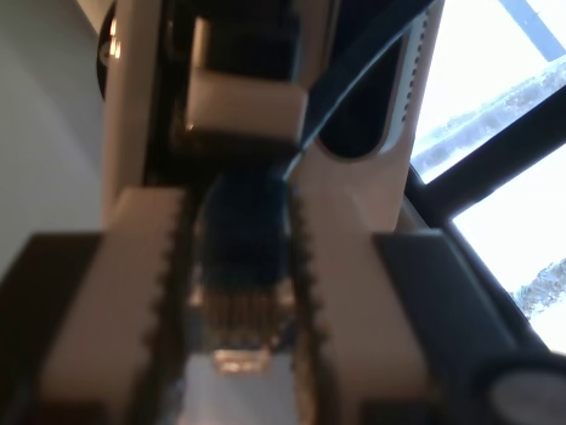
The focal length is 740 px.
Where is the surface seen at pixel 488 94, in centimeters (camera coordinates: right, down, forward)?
(97.7, -56.3, 358.0)

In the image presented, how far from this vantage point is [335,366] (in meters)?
0.08

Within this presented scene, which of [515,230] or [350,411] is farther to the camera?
[515,230]

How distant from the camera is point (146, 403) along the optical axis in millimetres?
75

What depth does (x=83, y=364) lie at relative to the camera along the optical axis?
0.240 ft

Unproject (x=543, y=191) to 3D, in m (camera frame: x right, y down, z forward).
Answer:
(1.203, -0.099, 3.503)

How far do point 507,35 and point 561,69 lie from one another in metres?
0.30

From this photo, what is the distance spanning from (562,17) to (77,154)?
228.8 cm

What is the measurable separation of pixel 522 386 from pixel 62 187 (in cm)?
255.5

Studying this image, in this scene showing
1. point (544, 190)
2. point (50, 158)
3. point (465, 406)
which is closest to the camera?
point (465, 406)

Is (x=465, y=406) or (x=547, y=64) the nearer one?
(x=465, y=406)

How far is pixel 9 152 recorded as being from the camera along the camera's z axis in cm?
237.3

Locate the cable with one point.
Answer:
(243, 239)

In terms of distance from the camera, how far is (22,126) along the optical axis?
2418 millimetres

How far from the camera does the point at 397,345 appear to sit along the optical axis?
3.06 inches

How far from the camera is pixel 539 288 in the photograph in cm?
364.5

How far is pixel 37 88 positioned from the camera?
2.47 meters
